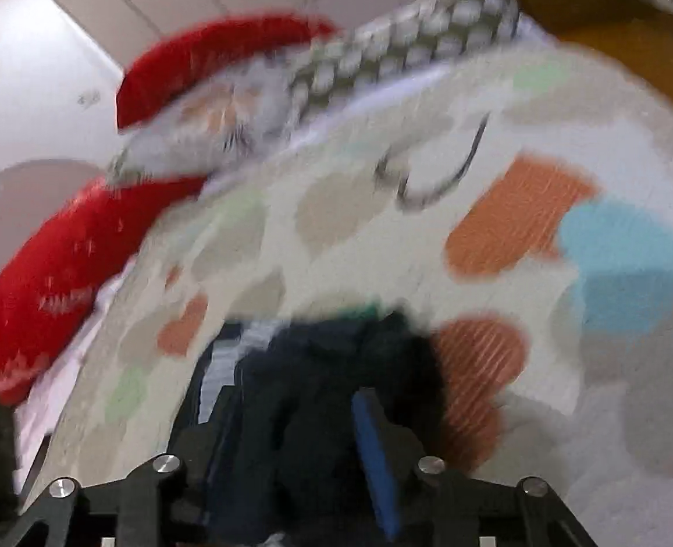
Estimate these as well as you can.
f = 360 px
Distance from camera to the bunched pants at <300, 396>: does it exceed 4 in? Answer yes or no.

yes

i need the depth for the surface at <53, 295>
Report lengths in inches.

That's 24.1 in.

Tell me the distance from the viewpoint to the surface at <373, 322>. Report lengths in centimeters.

17.6 cm from the camera.

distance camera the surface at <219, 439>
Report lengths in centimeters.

8.5 cm, roughly.

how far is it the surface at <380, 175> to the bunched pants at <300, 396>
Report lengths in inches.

That's roughly 9.7 in.

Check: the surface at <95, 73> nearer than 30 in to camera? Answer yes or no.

no

